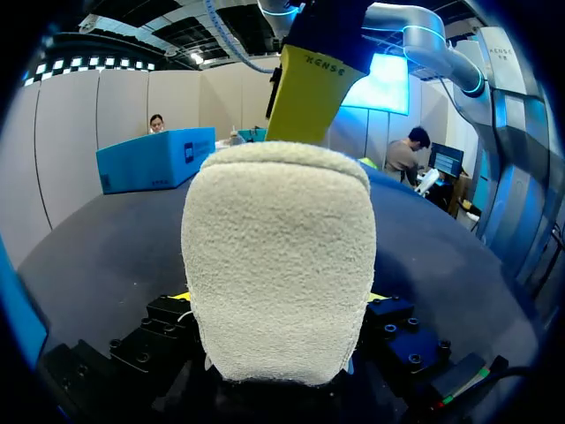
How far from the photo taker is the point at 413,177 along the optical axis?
1489 mm

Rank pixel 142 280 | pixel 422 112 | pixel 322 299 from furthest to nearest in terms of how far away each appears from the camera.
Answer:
pixel 422 112 → pixel 142 280 → pixel 322 299

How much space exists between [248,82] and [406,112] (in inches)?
75.63

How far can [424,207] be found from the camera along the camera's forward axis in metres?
0.338

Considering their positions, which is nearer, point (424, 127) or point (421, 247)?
point (421, 247)

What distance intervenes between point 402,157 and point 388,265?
1.763 metres

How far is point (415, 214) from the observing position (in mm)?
301

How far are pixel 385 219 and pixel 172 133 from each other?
473 millimetres

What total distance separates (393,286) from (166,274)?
8.93 inches

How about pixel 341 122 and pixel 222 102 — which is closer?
pixel 341 122

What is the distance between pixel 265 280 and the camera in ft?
0.137

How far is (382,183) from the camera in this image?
0.481 m

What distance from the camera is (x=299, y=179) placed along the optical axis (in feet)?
0.133

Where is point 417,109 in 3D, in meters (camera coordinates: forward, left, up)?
(1.691, -1.823, 1.425)

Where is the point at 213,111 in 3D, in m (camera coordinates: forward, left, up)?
(2.199, 0.948, 1.467)

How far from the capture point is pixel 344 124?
194.3 centimetres

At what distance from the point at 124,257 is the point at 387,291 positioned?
11.69 inches

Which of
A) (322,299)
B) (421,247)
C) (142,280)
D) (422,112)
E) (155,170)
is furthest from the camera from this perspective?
(422,112)

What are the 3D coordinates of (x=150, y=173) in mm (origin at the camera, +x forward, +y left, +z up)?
(370, 321, 106)

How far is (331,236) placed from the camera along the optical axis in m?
0.042

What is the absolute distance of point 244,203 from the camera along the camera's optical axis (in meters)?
0.041

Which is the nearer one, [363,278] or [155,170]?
[363,278]

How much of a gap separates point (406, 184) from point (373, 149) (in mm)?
631
